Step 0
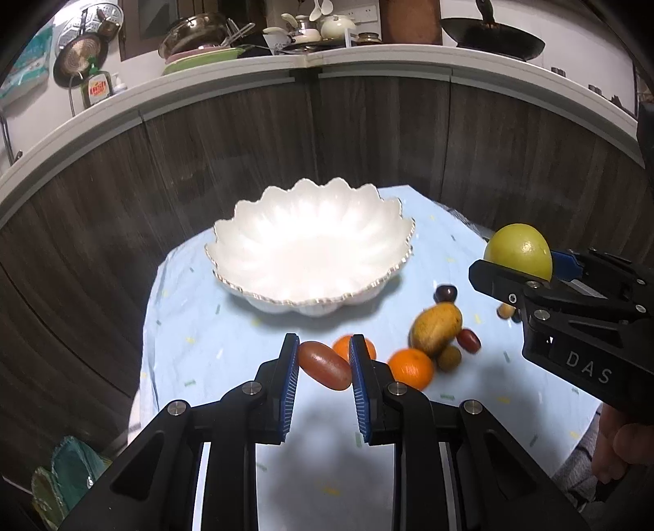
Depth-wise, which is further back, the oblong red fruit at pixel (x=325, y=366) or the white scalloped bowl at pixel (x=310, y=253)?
the white scalloped bowl
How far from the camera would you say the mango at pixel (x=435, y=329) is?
9 inches
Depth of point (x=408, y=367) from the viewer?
8 inches
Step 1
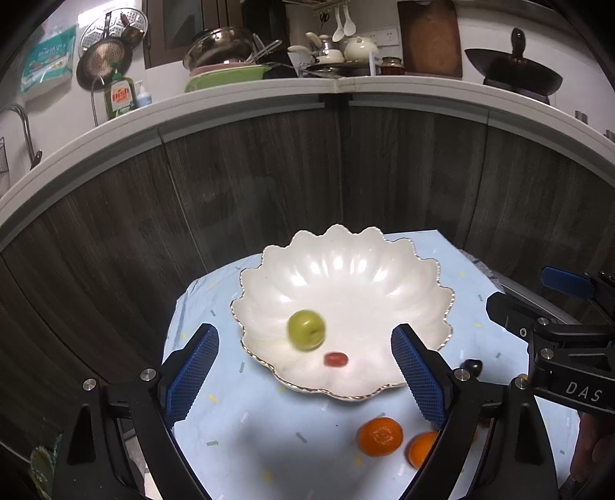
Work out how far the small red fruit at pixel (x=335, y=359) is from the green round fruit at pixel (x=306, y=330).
2 inches
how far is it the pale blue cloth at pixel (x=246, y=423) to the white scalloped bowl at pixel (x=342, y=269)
11 inches
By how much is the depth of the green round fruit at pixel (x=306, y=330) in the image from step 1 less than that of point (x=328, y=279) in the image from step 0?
3 inches
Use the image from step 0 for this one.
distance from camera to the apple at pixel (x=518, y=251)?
4 inches
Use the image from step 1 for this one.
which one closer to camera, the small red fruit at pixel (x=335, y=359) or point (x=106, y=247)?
the small red fruit at pixel (x=335, y=359)
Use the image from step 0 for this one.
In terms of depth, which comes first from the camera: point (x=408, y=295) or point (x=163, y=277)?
point (x=408, y=295)
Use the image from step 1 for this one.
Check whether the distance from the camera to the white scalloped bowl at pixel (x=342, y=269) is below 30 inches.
yes
